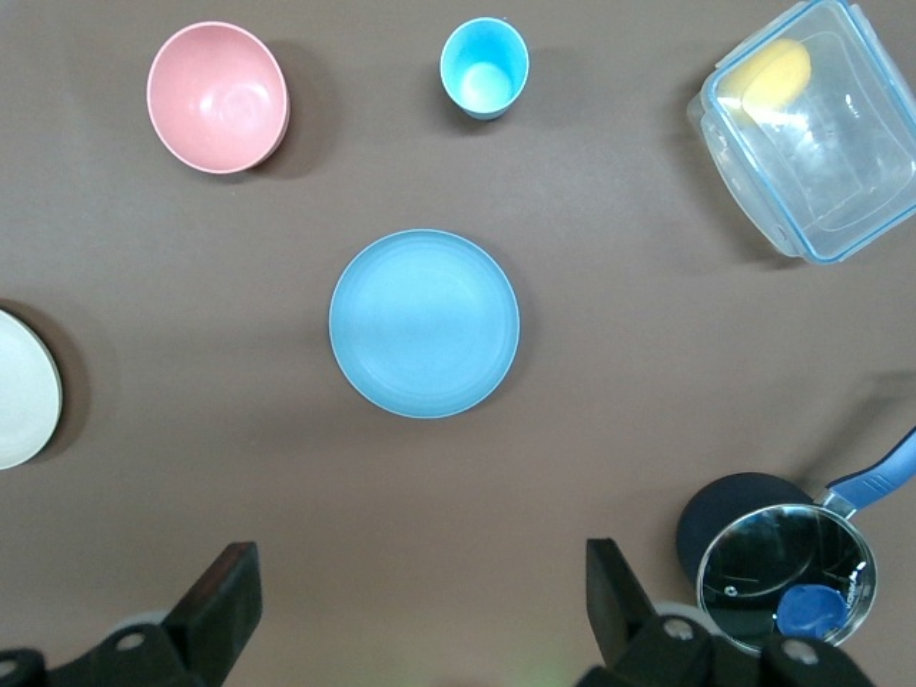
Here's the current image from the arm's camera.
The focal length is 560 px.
In the approach direction, what's the distance between the fingertips and the light blue plate @ (424, 325)?
44.0 cm

Should the end effector go left or right so it's aligned with the light blue plate @ (424, 325)?
left

